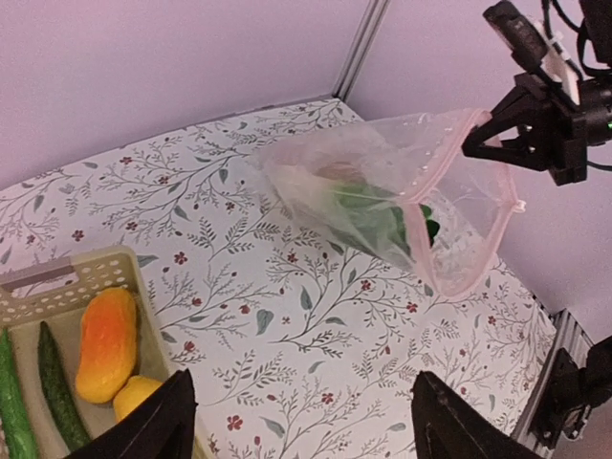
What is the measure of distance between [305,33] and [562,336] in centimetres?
78.2

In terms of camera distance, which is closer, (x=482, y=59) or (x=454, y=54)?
(x=482, y=59)

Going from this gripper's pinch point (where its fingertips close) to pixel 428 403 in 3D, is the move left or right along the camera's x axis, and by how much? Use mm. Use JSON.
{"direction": "right", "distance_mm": 36}

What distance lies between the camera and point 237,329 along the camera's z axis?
345 mm

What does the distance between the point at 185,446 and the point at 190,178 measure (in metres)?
0.421

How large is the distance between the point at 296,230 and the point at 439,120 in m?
0.259

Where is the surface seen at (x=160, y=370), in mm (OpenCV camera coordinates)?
(-146, 148, 288)

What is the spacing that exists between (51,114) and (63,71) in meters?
0.065

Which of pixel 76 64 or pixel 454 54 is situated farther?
pixel 454 54

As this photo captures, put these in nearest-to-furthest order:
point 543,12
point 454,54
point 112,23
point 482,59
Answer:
point 543,12 → point 112,23 → point 482,59 → point 454,54

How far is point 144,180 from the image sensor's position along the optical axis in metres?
0.429

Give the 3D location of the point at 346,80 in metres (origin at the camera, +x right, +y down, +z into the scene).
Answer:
(0.105, -0.347, 0.728)

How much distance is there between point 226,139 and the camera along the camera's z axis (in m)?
0.528

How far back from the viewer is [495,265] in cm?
53.9

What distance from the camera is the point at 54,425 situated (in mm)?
213

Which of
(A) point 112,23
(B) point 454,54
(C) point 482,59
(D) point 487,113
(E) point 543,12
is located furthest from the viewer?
(B) point 454,54

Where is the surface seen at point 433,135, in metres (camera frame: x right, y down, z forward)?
(0.102, -0.070, 0.235)

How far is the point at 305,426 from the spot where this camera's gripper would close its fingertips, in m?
0.259

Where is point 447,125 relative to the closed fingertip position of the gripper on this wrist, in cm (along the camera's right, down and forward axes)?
(11.4, -13.1, 14.0)

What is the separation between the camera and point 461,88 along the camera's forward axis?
554mm

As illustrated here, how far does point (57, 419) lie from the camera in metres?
0.203

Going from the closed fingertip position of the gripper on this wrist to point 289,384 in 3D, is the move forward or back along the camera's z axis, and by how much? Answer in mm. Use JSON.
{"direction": "forward", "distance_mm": 228}

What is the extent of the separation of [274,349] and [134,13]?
0.455 m

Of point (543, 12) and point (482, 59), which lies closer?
point (543, 12)

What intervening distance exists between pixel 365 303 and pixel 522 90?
309 mm

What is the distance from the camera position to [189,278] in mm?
364

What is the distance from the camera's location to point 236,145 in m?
0.526
